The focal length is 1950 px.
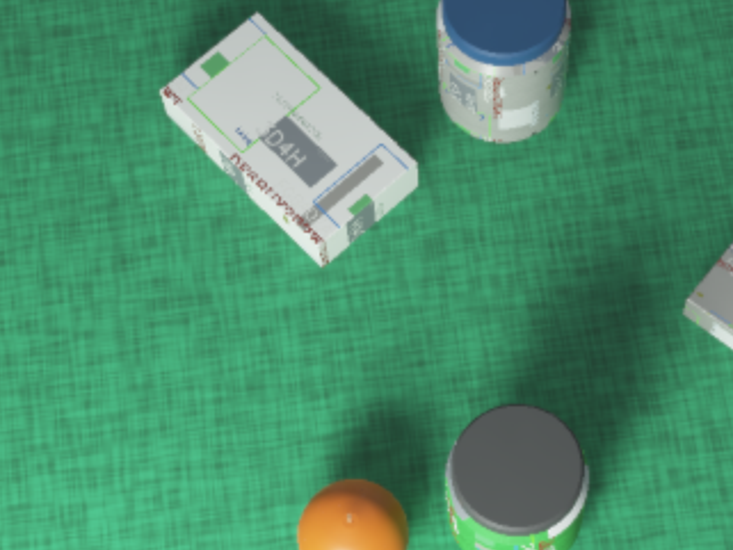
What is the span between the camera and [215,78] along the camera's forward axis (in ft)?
4.311

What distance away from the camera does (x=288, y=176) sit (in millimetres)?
1282

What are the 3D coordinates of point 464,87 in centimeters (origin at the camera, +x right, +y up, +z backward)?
(6.4, 12.2, -126.5)

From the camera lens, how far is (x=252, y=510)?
1233 mm

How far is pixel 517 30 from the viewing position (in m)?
1.223

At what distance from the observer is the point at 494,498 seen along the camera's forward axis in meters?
1.128

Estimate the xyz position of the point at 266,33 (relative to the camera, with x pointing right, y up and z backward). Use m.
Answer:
(-0.068, 0.164, -1.326)

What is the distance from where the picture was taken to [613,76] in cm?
134.0

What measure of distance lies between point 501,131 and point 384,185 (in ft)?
0.298

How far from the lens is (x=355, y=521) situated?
116.2 cm

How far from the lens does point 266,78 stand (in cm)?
131.2
